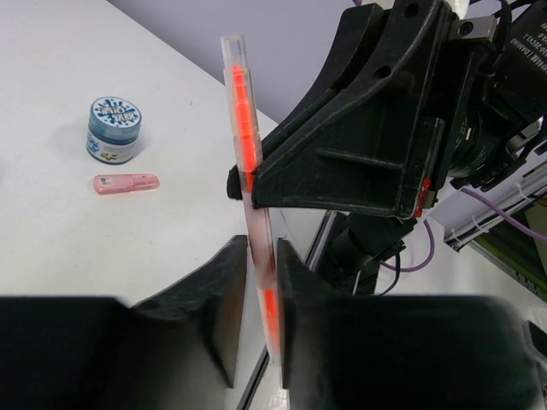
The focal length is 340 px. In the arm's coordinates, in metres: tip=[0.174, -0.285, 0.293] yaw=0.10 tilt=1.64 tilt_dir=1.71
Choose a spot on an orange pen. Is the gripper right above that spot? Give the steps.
Orange pen: pixel (248, 144)
Spot straight below the gripper: (259, 245)
Offset right in the image: about -0.022 m
Offset up in the image: about 0.016 m
Image right, in the arm's axes = (cos(yaw), sin(yaw)) = (cos(0.10), sin(0.10)) = (0.995, 0.100)
Image up, in the arm's axes = (-sin(yaw), cos(yaw)) = (-0.100, 0.995)
Move = offset right * image right + offset up * image up = -0.022 * (0.995, 0.100) + 0.016 * (-0.100, 0.995) = (-0.023, 0.014) m
Target = tip + move = (0.174, -0.285) + (-0.023, 0.014) = (0.151, -0.271) m
Length of the move = sqrt((-0.023)^2 + 0.014^2) = 0.027 m
Lined up (within 0.02 m)? 0.027 >= 0.02, so no
